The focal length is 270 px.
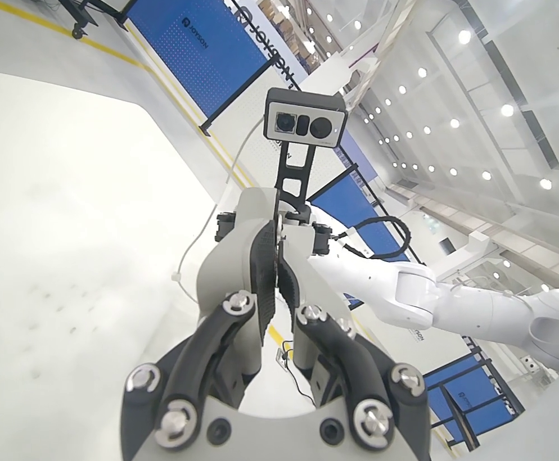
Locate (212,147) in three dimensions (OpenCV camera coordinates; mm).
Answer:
(-787, -977, 3202)

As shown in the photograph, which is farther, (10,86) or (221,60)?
(221,60)

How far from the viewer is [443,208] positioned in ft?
20.144

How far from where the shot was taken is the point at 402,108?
6.473m

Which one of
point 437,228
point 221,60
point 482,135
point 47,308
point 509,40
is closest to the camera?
point 47,308

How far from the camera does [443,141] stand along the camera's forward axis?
5935 millimetres

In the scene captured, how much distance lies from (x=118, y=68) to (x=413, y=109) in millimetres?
6132

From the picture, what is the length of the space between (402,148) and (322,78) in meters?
2.605

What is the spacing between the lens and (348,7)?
18.733 feet

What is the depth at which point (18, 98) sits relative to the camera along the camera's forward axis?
1.179 ft

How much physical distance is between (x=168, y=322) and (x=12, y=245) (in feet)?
0.640

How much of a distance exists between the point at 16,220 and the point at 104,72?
2370 mm

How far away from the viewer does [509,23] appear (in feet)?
10.686

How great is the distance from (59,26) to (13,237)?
250.8 cm

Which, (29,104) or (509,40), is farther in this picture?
(509,40)

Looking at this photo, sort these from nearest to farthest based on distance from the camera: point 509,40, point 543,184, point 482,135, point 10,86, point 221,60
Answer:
1. point 10,86
2. point 221,60
3. point 509,40
4. point 543,184
5. point 482,135

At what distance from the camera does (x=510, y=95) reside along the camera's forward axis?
4.034 metres

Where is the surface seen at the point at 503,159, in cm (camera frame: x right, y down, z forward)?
(414.9, -131.8, 484.4)

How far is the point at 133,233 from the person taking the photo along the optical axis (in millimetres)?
408

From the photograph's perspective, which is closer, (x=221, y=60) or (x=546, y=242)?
(x=221, y=60)

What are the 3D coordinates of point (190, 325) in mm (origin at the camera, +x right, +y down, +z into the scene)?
(-136, 145, 402)

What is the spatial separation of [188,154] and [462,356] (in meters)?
4.229

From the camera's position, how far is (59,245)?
29.8cm
